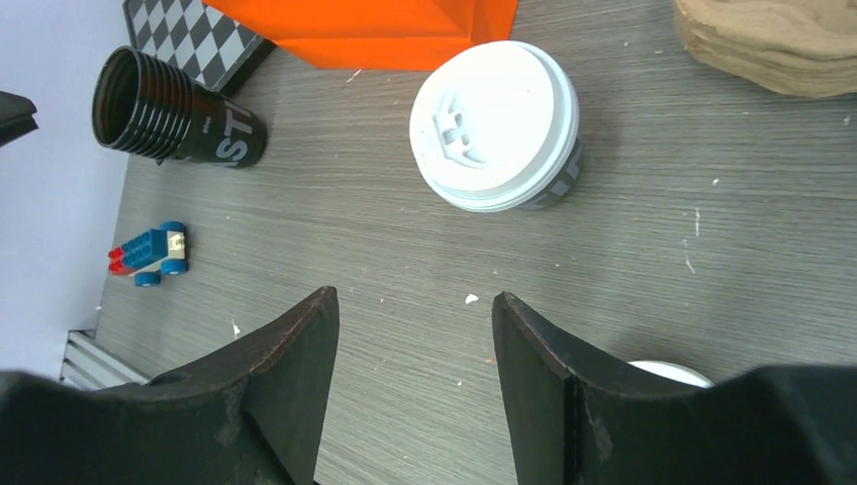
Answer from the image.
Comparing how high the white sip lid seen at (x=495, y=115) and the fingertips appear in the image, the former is higher.
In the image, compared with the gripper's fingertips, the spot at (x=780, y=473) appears lower.
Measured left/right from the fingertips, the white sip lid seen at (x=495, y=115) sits 0.040 m to the right.
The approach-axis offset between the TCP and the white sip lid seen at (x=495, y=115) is 0.109 m.
